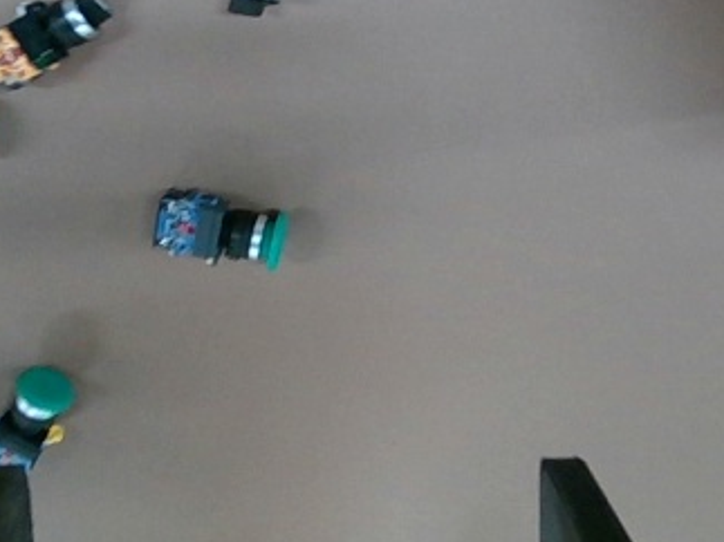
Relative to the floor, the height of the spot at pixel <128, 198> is 0cm.
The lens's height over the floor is 52cm.
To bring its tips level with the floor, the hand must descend 38cm.
